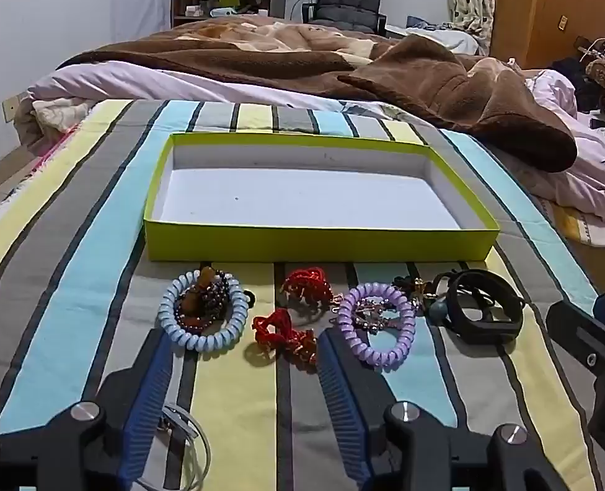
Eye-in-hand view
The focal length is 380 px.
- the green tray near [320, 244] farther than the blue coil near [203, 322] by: 0.050 m.
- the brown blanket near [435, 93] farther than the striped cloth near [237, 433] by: 0.569 m.
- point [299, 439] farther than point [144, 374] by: 0.086 m.
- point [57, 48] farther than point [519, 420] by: 1.049 m.
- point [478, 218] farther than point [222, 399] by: 0.136 m.
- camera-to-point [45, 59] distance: 1.186 m.
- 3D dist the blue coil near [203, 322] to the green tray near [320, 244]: 0.097 m.
